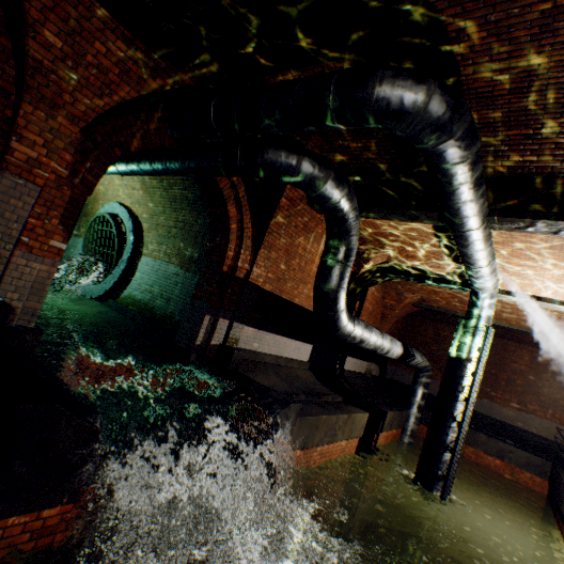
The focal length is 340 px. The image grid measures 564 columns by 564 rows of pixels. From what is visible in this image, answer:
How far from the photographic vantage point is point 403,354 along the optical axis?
10.4 metres

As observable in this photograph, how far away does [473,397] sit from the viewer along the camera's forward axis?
30.3 feet

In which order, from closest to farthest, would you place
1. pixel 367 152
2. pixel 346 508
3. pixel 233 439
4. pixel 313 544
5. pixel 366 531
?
pixel 233 439
pixel 367 152
pixel 313 544
pixel 346 508
pixel 366 531

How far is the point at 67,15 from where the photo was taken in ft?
11.8

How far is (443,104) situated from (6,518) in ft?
18.7

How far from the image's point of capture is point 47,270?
15.5 feet

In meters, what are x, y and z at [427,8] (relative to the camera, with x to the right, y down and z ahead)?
(1.27, -2.41, 3.07)

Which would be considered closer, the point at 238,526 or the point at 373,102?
the point at 373,102

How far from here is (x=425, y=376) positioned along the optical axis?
14123 millimetres

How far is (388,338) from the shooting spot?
9.09 meters

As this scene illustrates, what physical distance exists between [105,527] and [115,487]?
1.79 ft

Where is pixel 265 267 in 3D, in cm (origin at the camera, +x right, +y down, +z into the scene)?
(-43, -36, 826)

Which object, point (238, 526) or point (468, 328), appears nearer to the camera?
point (238, 526)

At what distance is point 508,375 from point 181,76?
19137mm

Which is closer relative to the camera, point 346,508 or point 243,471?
point 243,471

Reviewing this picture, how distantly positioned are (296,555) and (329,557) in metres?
2.52

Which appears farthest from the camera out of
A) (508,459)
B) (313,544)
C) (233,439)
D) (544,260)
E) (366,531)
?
(508,459)

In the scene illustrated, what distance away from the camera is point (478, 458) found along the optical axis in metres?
15.2

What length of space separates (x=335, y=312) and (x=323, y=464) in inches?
167

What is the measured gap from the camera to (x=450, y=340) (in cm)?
1903

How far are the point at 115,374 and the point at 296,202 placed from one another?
497 centimetres

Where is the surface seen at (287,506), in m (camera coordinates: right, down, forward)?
(0.09, 4.74, 7.34)

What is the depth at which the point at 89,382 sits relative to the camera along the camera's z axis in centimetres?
468
